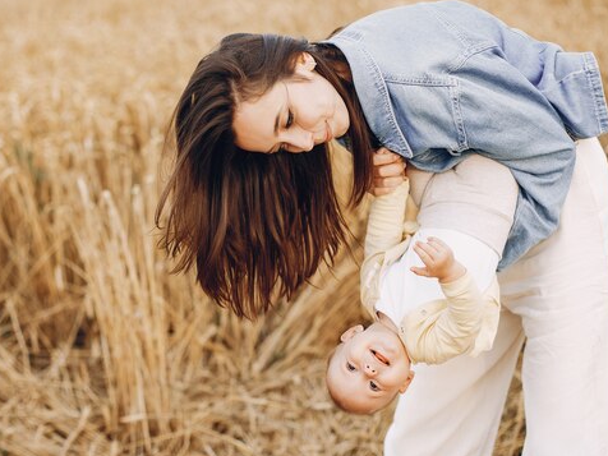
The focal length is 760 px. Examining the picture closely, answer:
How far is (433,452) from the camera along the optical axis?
1664 mm

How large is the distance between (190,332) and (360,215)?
692mm

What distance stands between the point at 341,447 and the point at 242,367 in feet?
1.56

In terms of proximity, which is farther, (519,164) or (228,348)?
(228,348)

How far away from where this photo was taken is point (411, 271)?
126 centimetres

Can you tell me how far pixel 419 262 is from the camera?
4.37ft

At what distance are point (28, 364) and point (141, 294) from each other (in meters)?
0.53

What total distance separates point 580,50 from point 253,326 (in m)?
1.65

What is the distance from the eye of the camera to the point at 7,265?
275 cm

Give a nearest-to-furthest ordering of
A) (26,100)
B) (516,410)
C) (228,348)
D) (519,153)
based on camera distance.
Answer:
(519,153) < (516,410) < (228,348) < (26,100)

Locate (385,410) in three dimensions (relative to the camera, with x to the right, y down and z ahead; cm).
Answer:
(25, 55, 230)

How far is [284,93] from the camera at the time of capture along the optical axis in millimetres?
1262

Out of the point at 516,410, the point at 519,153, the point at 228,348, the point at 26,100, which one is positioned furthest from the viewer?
the point at 26,100

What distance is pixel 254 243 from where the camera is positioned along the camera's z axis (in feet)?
4.81

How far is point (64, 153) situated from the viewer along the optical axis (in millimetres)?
2831

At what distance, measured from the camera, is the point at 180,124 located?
136cm

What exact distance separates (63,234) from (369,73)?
1.65 metres

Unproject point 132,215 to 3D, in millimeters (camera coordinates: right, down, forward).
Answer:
(-611, -46, 2683)

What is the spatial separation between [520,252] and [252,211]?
1.62ft

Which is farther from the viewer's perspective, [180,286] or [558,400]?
[180,286]

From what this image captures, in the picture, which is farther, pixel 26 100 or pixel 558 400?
pixel 26 100

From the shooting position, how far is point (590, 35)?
3061 mm

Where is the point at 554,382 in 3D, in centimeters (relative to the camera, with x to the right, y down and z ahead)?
(47, 29, 143)
